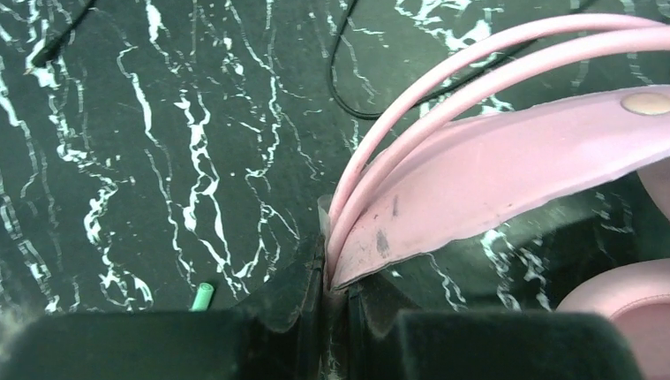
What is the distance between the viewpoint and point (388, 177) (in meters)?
0.11

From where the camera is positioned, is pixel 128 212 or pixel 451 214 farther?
pixel 128 212

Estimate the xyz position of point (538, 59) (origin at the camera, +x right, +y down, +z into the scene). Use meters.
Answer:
(0.051, -0.032, 0.094)

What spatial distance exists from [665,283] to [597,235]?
0.260 ft

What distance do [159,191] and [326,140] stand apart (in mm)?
157

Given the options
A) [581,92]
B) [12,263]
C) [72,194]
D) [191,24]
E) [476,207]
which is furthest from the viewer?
[12,263]

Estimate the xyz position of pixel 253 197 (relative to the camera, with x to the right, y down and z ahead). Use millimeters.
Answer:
(-65, 6, 310)

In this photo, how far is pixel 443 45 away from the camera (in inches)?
10.18

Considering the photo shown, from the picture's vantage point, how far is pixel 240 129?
30.5 centimetres

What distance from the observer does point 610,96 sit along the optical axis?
107 mm

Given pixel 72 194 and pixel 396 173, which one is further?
pixel 72 194

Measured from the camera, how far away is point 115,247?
353 mm

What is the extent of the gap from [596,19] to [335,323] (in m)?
0.12

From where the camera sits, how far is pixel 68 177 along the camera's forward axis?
355 mm

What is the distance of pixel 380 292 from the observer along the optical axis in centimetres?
8.7

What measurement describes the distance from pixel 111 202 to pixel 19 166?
109 millimetres

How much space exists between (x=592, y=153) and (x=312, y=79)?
219mm

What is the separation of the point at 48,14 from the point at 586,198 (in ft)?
1.48

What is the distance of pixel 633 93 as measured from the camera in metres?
0.11

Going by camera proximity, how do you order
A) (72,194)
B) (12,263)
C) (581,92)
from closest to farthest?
(581,92), (72,194), (12,263)

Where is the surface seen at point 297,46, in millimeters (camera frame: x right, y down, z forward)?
(-27, -106, 284)

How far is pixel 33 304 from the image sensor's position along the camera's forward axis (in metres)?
0.39
